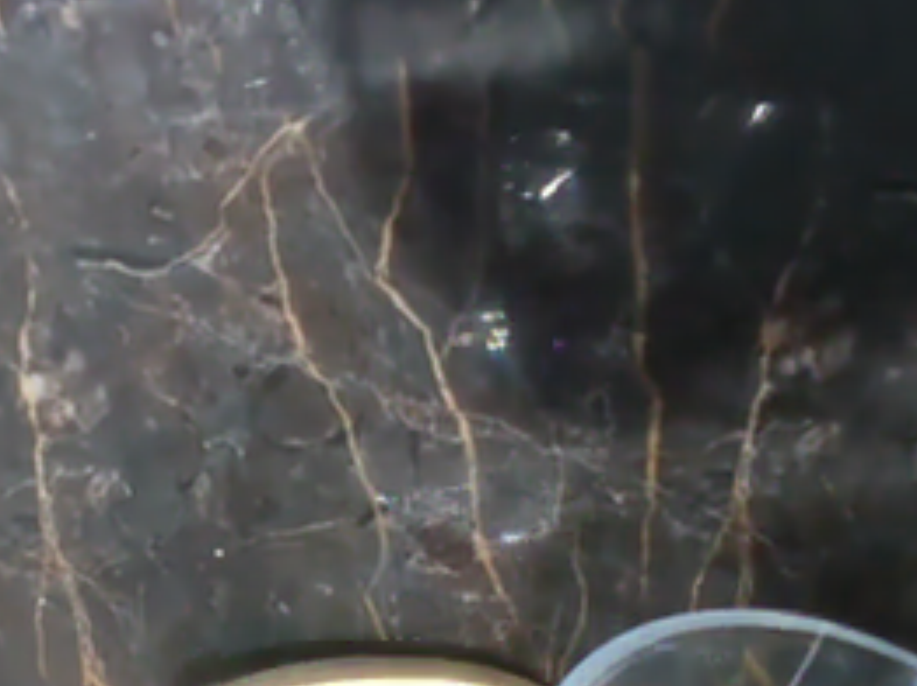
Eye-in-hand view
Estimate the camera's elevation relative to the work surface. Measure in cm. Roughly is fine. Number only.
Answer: 27
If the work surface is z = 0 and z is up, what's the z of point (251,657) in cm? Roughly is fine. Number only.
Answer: 0
